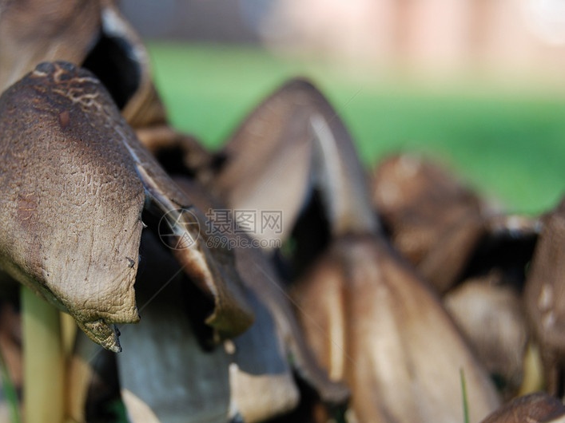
### Depth estimate for the wrinkled mushroom cap at (x=295, y=162), please. (Unit: inches)
That's 7.9 inches.

### Camera-to-mushroom at (x=71, y=208) range? (Unit: inches)
It's about 5.6 inches away.

### Check which of pixel (x=399, y=361) and pixel (x=306, y=95) is farther from the camera.
Pixel (x=306, y=95) sits farther back.

